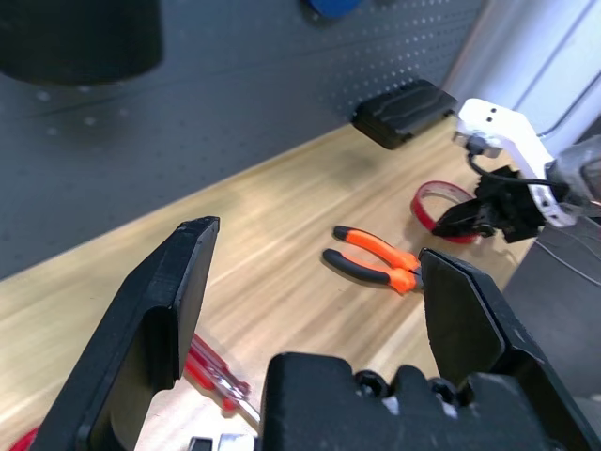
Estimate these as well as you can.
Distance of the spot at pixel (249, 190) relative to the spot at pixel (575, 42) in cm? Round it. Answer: 78 centimeters
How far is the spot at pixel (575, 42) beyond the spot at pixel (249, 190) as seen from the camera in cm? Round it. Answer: 33 centimeters
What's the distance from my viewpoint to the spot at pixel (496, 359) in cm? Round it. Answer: 8 centimeters
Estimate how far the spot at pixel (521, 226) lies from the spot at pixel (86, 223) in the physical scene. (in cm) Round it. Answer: 38 centimeters
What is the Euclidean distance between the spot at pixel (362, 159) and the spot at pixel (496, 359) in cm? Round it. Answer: 43 centimeters
